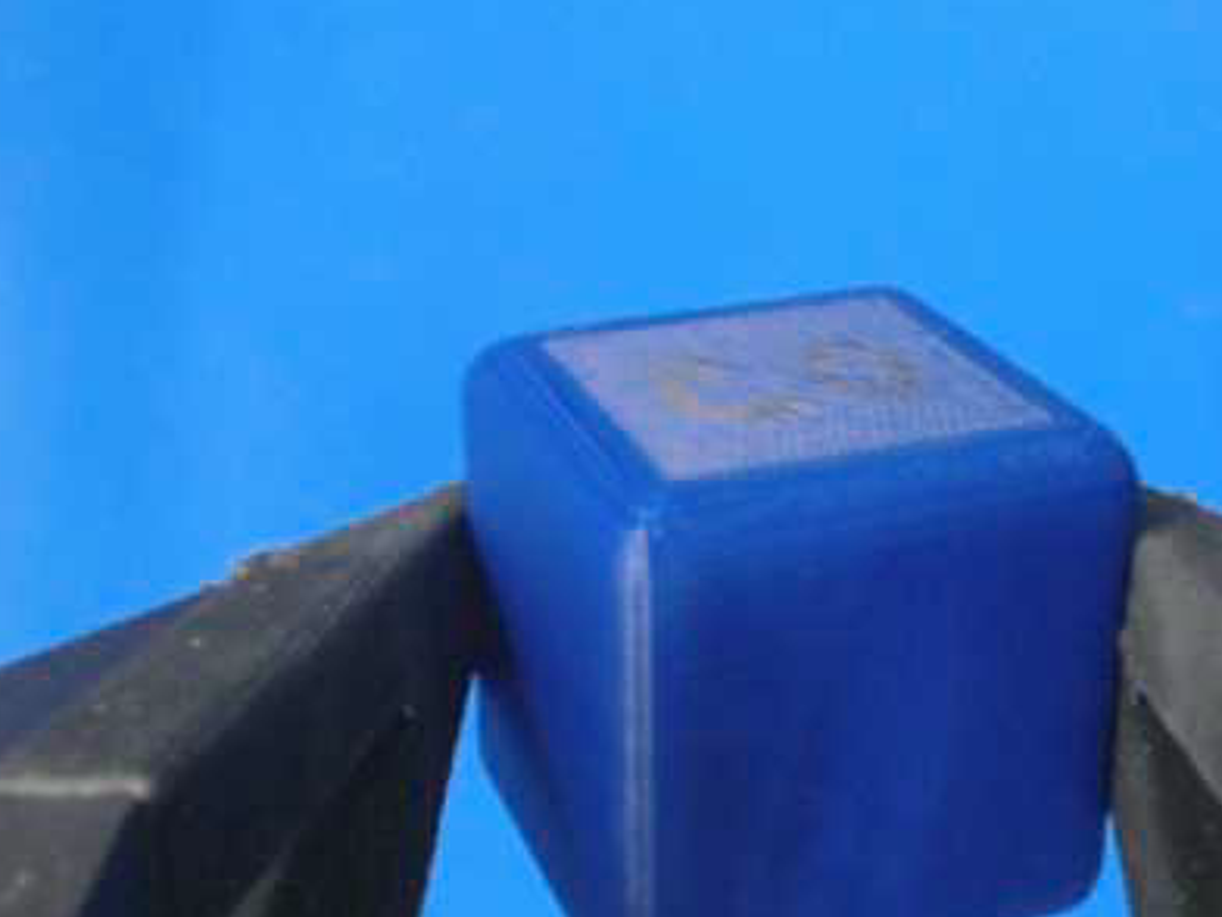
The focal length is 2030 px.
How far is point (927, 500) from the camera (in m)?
0.135
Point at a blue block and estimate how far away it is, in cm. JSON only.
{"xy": [790, 653], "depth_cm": 13.3}
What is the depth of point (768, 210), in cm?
37.5
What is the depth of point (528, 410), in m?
0.141
